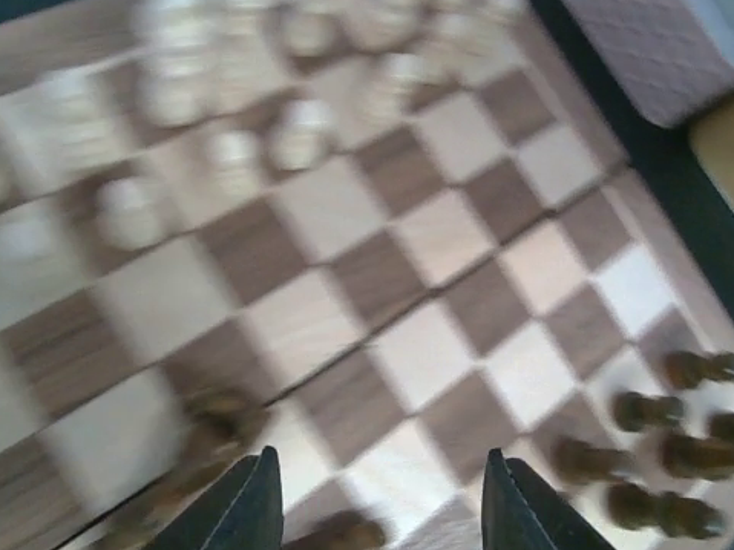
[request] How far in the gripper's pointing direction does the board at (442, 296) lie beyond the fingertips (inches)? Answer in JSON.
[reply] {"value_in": 4.6}
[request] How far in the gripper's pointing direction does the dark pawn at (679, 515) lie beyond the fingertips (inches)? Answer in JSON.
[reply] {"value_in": 2.6}
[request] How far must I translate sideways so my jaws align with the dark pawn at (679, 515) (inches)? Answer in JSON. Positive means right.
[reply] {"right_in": 3.6}
